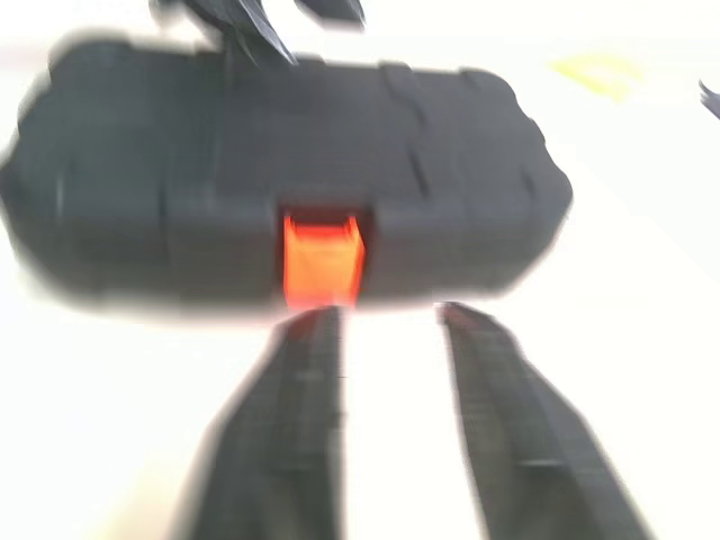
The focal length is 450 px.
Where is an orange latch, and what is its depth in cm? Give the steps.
Pixel: (323, 253)
Opposite edges: (284, 262), (362, 262)
Span in the image = 362 - 284 = 78 px
Real span ≈ 3.3 cm
Distance from the camera = focal length * real span / span in the image = 450 * 3.3 / 78 = 19.0 cm
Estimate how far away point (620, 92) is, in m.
0.451
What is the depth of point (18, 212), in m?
0.162
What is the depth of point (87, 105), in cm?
19.2
